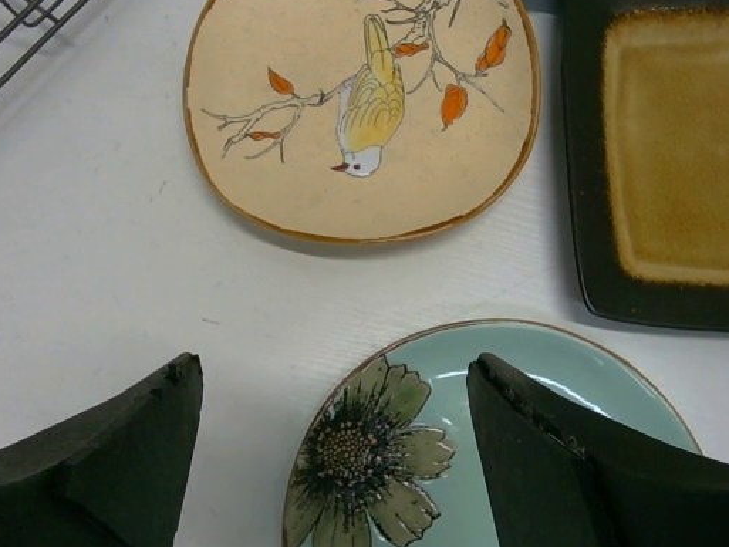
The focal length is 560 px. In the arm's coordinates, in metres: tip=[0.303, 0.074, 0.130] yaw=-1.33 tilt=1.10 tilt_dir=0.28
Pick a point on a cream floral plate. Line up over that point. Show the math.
Cream floral plate: pixel (364, 66)
Where the gripper would land: (356, 394)
Error right in the picture ≈ 0.007 m
Error up in the picture ≈ 0.192 m
Picture right, in the arm's axes = (cos(yaw), sin(yaw)) = (cos(-1.33), sin(-1.33)) = (0.238, -0.971)
Picture up, in the arm's axes = (-sin(yaw), cos(yaw)) = (0.971, 0.238)
Move = error right × picture right + error up × picture up = 0.007 × (0.238, -0.971) + 0.192 × (0.971, 0.238) = (0.188, 0.039) m
Goal = tip + move = (0.303, 0.074) + (0.188, 0.039) = (0.491, 0.113) m
Distance to move = √(0.188² + 0.039²) = 0.192 m
Already lined up (within 0.02 m)? 0.192 ≥ 0.02, so no
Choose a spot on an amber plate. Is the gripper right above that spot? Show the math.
Amber plate: pixel (677, 56)
Where the gripper would land: (356, 394)
Error right in the picture ≈ 0.181 m
Error up in the picture ≈ 0.183 m
Picture right, in the arm's axes = (cos(yaw), sin(yaw)) = (cos(-1.33), sin(-1.33)) = (0.238, -0.971)
Picture up, in the arm's axes = (-sin(yaw), cos(yaw)) = (0.971, 0.238)
Move = error right × picture right + error up × picture up = 0.181 × (0.238, -0.971) + 0.183 × (0.971, 0.238) = (0.221, -0.132) m
Goal = tip + move = (0.303, 0.074) + (0.221, -0.132) = (0.524, -0.058) m
Distance to move = √(0.221² + (-0.132)²) = 0.257 m
Lined up (within 0.02 m)? 0.257 ≥ 0.02, so no
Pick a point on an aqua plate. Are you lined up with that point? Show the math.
Aqua plate: pixel (388, 527)
Where the gripper would land: (356, 394)
Error right in the picture ≈ 0.014 m
Error up in the picture ≈ -0.063 m
Picture right, in the arm's axes = (cos(yaw), sin(yaw)) = (cos(-1.33), sin(-1.33)) = (0.238, -0.971)
Picture up, in the arm's axes = (-sin(yaw), cos(yaw)) = (0.971, 0.238)
Move = error right × picture right + error up × picture up = 0.014 × (0.238, -0.971) + (-0.063) × (0.971, 0.238) = (-0.058, -0.029) m
Goal = tip + move = (0.303, 0.074) + (-0.058, -0.029) = (0.245, 0.045) m
Distance to move = √((-0.058)² + (-0.029)²) = 0.065 m
Lined up (within 0.02 m)? 0.065 ≥ 0.02, so no
